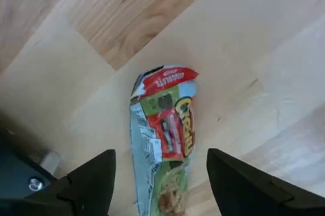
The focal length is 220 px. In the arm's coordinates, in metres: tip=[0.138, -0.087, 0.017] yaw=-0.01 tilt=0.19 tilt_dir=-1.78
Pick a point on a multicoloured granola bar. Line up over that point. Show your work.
Multicoloured granola bar: at (163, 148)
Spot straight below the gripper: (162, 148)
Error right in the image: about 0.001 m
Error up in the image: about 0.000 m
Image right, in the arm's axes = (cos(yaw), sin(yaw)) = (cos(-0.01), sin(-0.01)) = (1.000, -0.010)
Image up, in the arm's axes = (-sin(yaw), cos(yaw)) = (0.010, 1.000)
Move = error right * image right + error up * image up = 0.001 * (1.000, -0.010) + 0.000 * (0.010, 1.000) = (0.001, 0.000) m
New position = tip + move = (0.138, -0.087) + (0.001, 0.000) = (0.139, -0.087) m
Length of the move = sqrt(0.001^2 + 0.000^2) = 0.001 m
Lined up before moving (within 0.02 m)? 0.001 < 0.02, so yes
